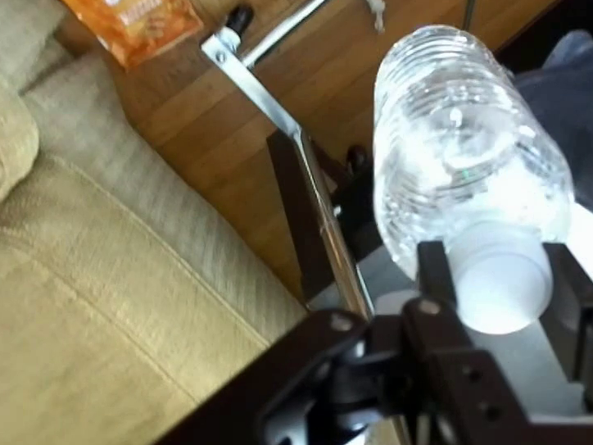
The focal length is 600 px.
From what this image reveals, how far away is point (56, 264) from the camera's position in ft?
1.829

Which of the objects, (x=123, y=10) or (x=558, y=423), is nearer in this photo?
(x=558, y=423)

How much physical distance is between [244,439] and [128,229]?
58.1cm

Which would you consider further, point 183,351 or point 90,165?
point 90,165

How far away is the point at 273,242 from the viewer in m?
1.086

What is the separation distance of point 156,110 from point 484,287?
85.9 centimetres

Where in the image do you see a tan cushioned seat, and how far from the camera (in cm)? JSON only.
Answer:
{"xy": [16, 311], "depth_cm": 56.2}

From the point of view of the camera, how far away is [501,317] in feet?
0.518

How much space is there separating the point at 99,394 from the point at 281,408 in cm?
56.9

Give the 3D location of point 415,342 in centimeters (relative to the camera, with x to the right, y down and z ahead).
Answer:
(2.2, 2.2, 11.1)

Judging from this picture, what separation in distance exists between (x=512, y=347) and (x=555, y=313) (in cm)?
60.2

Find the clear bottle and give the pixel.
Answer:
(463, 130)

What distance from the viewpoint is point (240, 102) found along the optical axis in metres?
0.966

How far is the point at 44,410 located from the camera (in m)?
0.622

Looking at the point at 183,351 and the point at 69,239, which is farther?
the point at 183,351

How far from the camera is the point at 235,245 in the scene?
940mm

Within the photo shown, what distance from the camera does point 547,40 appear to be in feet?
2.457

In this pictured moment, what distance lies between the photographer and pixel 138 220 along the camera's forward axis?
0.671 m

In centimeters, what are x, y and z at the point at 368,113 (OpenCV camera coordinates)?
(12.2, -18.3, 99.8)
